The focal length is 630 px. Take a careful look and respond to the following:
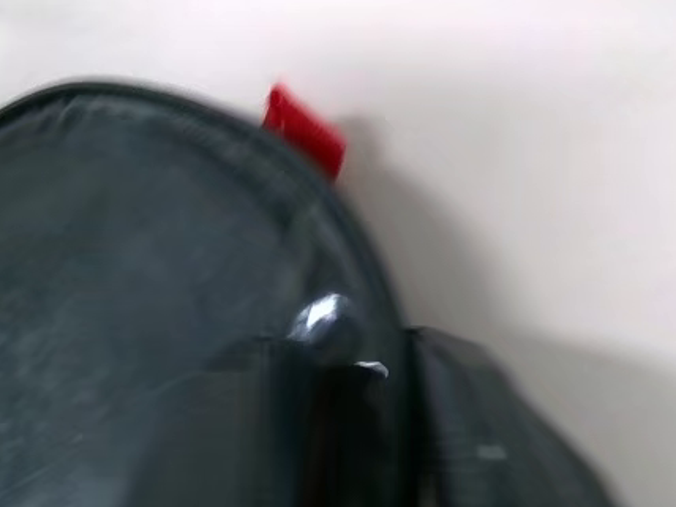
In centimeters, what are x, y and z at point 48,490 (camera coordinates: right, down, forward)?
(-5.0, 4.1, 10.1)

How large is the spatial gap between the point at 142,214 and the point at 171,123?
0.86 inches

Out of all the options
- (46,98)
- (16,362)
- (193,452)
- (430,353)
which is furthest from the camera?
(46,98)

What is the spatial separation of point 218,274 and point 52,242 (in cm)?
4.3

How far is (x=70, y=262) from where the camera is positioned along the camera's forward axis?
12.3 cm

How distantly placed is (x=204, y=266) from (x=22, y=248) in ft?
0.155

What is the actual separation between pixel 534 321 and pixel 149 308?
7.2 cm

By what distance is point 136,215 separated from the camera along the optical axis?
0.407 ft

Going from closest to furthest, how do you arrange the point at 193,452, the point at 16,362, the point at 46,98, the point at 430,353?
the point at 193,452 → the point at 430,353 → the point at 16,362 → the point at 46,98

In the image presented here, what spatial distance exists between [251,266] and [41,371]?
46 mm

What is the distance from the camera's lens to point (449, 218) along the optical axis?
13.6cm

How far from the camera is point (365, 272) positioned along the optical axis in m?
0.102

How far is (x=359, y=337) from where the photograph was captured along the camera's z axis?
96mm

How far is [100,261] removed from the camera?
121 millimetres

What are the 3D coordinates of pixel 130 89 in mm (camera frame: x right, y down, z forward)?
(-48, -38, 141)

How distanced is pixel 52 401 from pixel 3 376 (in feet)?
0.046

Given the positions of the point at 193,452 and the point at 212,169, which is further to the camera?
the point at 212,169

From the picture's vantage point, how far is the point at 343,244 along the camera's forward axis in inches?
4.15

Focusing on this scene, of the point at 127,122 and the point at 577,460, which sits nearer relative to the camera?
the point at 577,460

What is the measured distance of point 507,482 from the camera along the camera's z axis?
0.067 m

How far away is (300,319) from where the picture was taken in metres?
0.102

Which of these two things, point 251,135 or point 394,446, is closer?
point 394,446

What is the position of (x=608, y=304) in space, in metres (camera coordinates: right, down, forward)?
(0.050, 0.010, 0.120)
